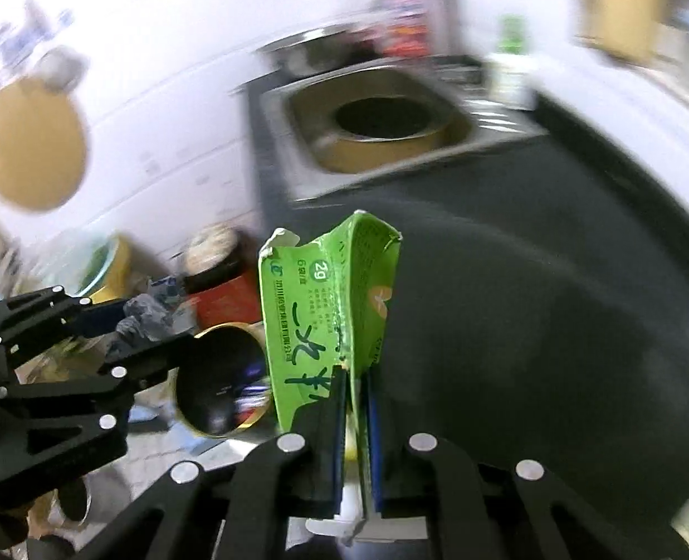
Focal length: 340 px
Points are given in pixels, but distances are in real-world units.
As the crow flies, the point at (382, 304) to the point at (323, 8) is 40 in.
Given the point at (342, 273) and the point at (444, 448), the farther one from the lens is the point at (342, 273).
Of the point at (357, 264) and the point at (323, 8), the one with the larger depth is the point at (323, 8).
